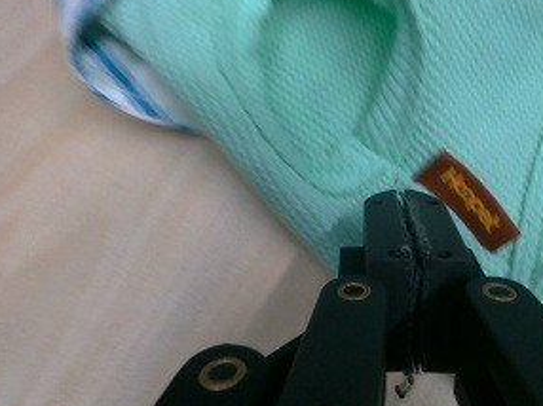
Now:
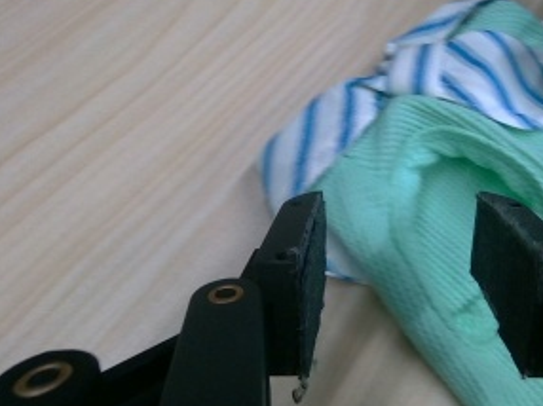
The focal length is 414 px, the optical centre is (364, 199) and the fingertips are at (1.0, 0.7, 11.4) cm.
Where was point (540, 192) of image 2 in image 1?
[405, 2]
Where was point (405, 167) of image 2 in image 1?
out of view
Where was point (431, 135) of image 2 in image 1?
out of view
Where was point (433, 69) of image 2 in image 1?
out of view
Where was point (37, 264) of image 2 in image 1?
out of view
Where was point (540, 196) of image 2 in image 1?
[404, 7]
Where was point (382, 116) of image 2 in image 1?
out of view
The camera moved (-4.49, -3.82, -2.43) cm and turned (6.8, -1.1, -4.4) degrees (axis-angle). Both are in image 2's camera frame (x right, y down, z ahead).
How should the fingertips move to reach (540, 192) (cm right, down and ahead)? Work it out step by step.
Match in image 1: (405, 2)
Lens distortion: small
Corrected for the turn = (405, 2) rotated by (-6.8, 1.1, 4.4) degrees = (423, 63)
Shift in y = 63 - 192 = -129 px
Pixels from centre = 63 - 199 = -136 px
Depth = (focal length · move down - pixels from centre · move ahead) / shift = (414 · (-3.82) - (-136) · (-2.43)) / (-129) = (-1581.48 - 330.48) / (-129) = -1911.96 / (-129) = 14.8 cm
Right of the camera = (x - centre x) · depth / focal length = (540 - 364) · 14.8 / 414 = 6.3 cm
Down from the camera = (y - centre y) · depth / focal length = (192 - 199) · 14.8 / 414 = -0.3 cm
From the fingertips = (right, down, depth) - fingertips = (6.3, -0.3, 14.8) - (1.0, 0.7, 11.4) = (5.3, -1.0, 3.4) cm
Between the fingers? no
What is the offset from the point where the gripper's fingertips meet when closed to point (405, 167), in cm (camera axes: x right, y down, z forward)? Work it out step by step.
Match in image 1: out of view, so can't triangulate
Estimated depth ≈ 14.6 cm
Right of the camera = (x - centre x) · depth / focal length = (405 - 364) · 14.6 / 414 = 1.4 cm
Down from the camera = (y - centre y) · depth / focal length = (167 - 199) · 14.6 / 414 = -1.1 cm
From the fingertips = (right, down, depth) - fingertips = (1.4, -1.1, 14.6) - (1.0, 0.7, 11.4) = (0.4, -1.8, 3.2) cm
Between the fingers? no
